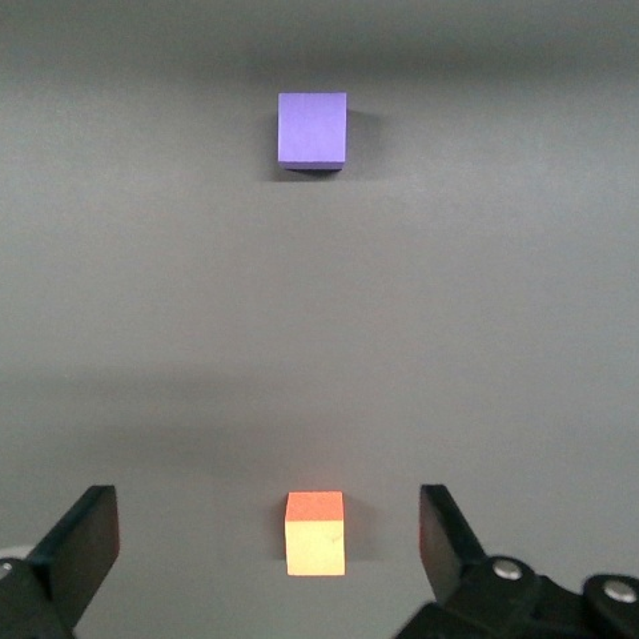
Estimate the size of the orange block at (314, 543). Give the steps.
Actual span ≈ 8.5 cm
Endpoints: (313, 491), (315, 575)
Span in the image = √((315 − 313)² + (575 − 491)²) = 84 px
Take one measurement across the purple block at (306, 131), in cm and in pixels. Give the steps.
Actual span ≈ 6.0 cm
Endpoints: (278, 131), (345, 131)
Span in the image = 345 − 278 = 67 px
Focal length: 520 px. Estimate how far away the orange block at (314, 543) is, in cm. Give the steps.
Distance = focal length × actual span ÷ span in the image = 520 × 8.5 ÷ 84 = 52.6 cm
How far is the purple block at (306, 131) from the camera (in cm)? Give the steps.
Distance = focal length × actual span ÷ span in the image = 520 × 6.0 ÷ 67 = 46.6 cm
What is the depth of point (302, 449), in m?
0.58
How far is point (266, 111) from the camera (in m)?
0.52
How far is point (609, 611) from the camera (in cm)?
9.1
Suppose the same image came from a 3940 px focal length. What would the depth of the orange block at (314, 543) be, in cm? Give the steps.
Distance = focal length × actual span ÷ span in the image = 3940 × 8.5 ÷ 84 = 398.7 cm
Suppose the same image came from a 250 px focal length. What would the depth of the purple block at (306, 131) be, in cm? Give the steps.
Distance = focal length × actual span ÷ span in the image = 250 × 6.0 ÷ 67 = 22.4 cm
